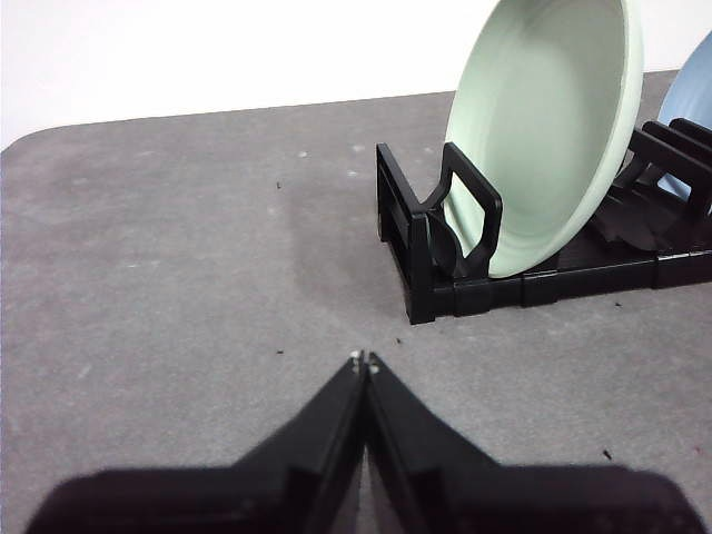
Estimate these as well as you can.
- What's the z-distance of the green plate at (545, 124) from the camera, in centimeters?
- Roughly 32.9 cm from the viewpoint.
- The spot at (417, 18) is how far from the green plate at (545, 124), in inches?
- approx 18.1 in
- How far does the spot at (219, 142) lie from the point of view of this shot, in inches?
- Looks like 24.2 in.
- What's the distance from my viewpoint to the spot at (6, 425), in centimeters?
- Maybe 26.9 cm.
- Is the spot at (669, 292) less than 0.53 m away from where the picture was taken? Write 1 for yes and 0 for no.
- 1
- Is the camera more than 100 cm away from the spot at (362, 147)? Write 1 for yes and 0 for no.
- 0
